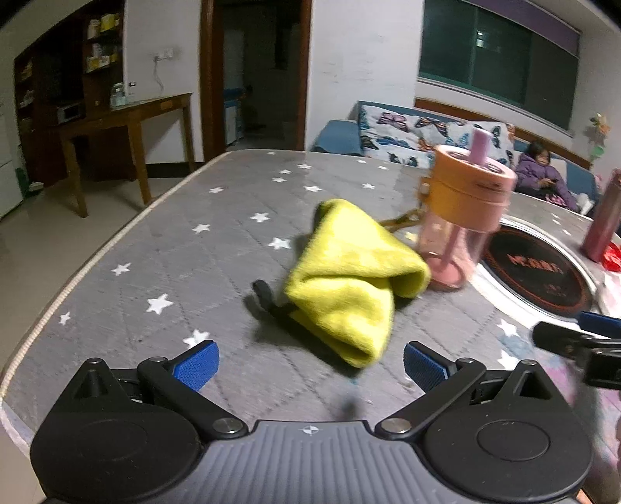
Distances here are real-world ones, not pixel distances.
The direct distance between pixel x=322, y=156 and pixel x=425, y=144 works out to 54.9 inches.
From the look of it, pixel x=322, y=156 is 24.5 inches from the camera.
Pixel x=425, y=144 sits 65.6 inches from the camera.
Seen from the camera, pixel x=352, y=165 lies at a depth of 22.6 inches.
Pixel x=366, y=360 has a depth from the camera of 7.5 inches.
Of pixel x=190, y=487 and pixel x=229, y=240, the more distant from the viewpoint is pixel x=229, y=240.
